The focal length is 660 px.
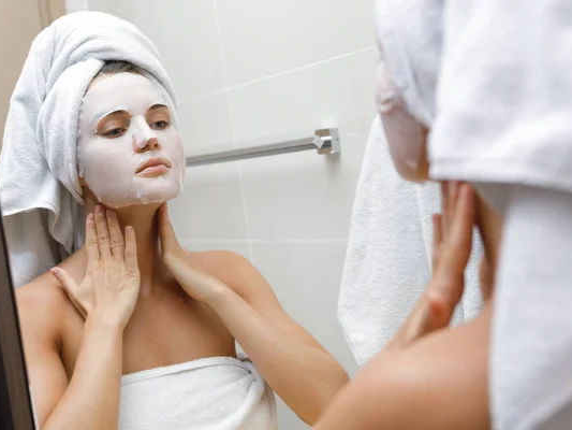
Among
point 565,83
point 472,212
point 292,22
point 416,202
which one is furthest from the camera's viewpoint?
point 292,22

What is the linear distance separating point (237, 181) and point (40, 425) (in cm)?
58

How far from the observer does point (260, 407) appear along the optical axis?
86cm

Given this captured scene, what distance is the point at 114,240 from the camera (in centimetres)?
88

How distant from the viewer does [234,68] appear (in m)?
1.15

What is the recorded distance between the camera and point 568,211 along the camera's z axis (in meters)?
0.36

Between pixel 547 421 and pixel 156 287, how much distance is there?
61cm

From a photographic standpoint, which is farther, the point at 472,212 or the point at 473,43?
the point at 472,212

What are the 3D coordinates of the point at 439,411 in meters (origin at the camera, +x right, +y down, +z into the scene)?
(0.09, 0.12, 0.39)

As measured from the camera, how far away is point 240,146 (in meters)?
1.17

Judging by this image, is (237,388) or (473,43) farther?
(237,388)

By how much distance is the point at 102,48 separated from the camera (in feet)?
2.76

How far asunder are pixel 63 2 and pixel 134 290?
47cm

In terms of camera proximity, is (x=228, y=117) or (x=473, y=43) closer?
(x=473, y=43)

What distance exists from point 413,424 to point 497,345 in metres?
0.07

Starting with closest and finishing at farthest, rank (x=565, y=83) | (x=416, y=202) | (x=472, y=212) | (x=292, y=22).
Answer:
(x=565, y=83)
(x=472, y=212)
(x=416, y=202)
(x=292, y=22)

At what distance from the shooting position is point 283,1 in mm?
1069

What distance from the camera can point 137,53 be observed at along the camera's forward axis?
863 millimetres

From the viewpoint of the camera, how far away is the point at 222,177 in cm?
119

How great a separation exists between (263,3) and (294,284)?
47 centimetres

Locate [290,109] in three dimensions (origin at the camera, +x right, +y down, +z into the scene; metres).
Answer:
(0.01, -0.17, 1.09)

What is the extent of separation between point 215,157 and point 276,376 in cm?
46

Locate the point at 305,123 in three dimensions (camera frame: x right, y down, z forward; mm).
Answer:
(31, -149, 1075)
